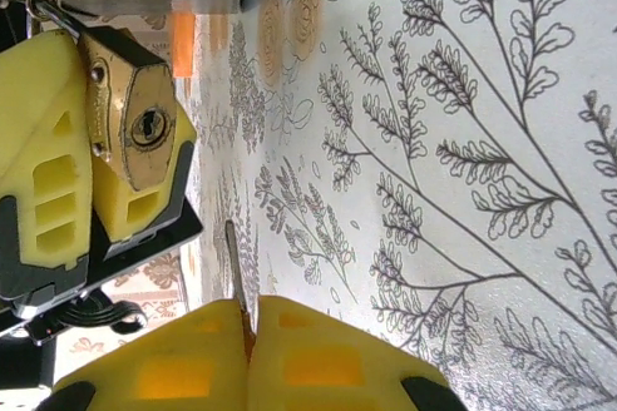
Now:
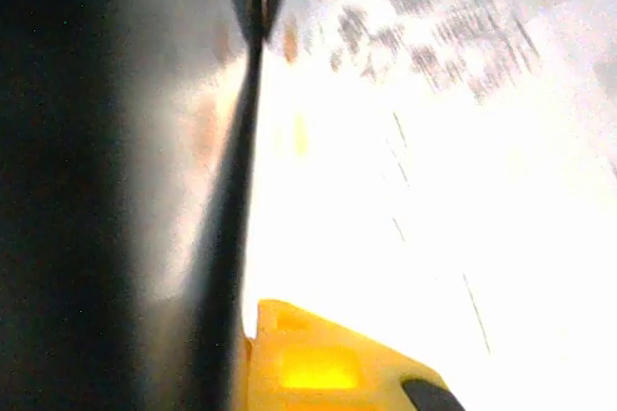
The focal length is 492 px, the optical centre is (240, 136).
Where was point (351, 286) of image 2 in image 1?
[367, 191]
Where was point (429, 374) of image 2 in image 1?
on the gripper
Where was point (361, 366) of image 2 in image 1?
on the gripper
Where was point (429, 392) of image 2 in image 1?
on the gripper
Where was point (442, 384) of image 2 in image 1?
on the gripper
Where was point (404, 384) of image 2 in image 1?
on the gripper
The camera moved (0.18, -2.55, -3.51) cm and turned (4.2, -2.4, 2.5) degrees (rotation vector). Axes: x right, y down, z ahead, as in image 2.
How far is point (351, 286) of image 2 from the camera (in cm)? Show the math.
Match in image 1: (367, 191)
Lens distortion: small
Without the rotation = (367, 191) rotated by (-4.2, 2.4, -2.5) degrees = (394, 223)
Shift in y = 223 - 286 = -63 px
Pixels from centre = 223 - 136 = 87 px
Depth = (focal length * move down - pixels from centre * move ahead) / shift = (492 * (-2.55) - 87 * (-3.51)) / (-63) = (-1254.6 - (-305.37)) / (-63) = -949.23 / (-63) = 15.1 cm
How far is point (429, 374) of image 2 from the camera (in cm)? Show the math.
Match in image 1: it moves with the camera, so can't triangulate
Estimated depth ≈ 6.3 cm
